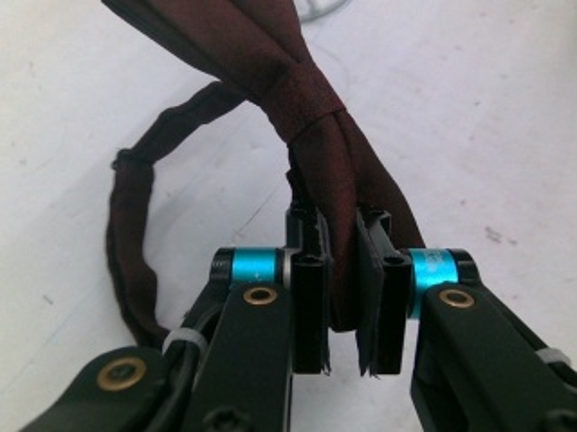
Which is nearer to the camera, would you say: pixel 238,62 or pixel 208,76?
Pixel 238,62.
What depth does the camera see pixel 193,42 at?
8.8 cm.
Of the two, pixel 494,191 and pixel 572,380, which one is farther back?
Pixel 494,191.
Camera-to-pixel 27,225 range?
17.4 cm.
